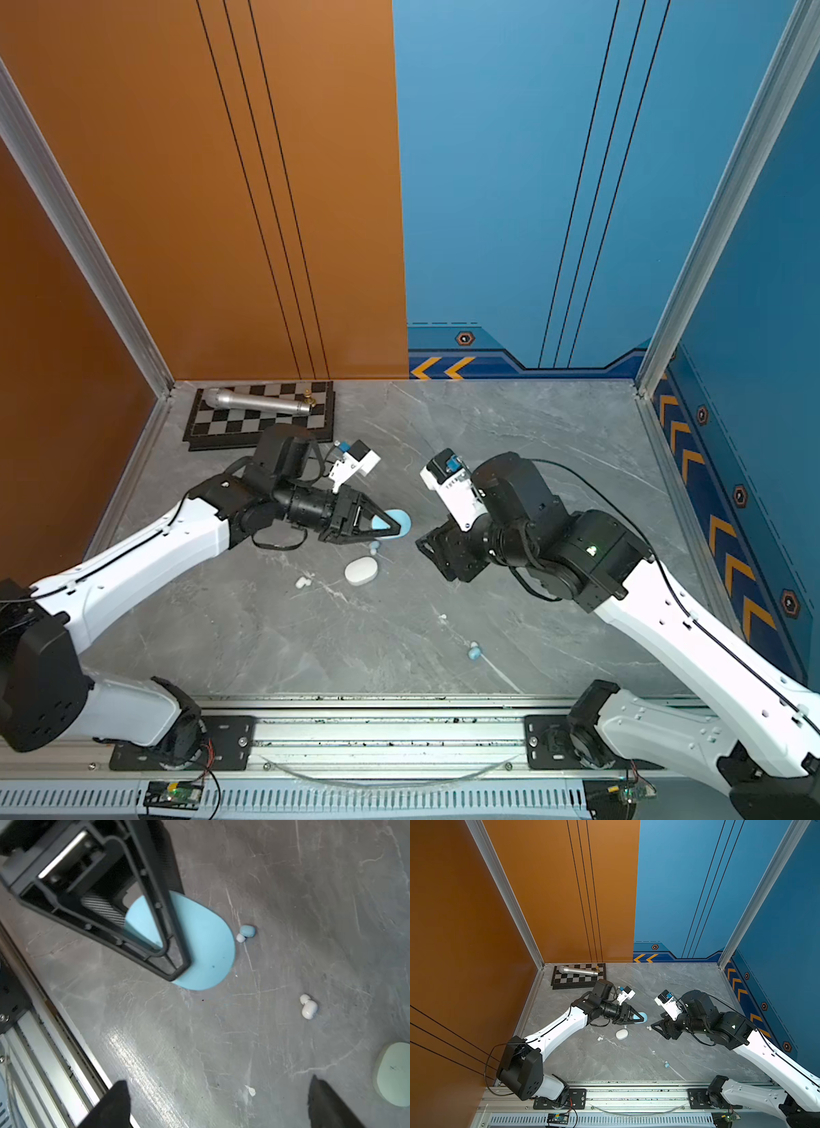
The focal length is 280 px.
Find the left/right offset of the pale blue earbud at (246, 931) relative to the tips of the gripper. Give it in centimeters. No need to be exact. Say it as you would aloud.
Three centimetres to the right.
Is the pale blue earbud at (246, 931) beyond where the jaws end up after a 20 centimetres advance along their pointing direction? Return a boolean.
True
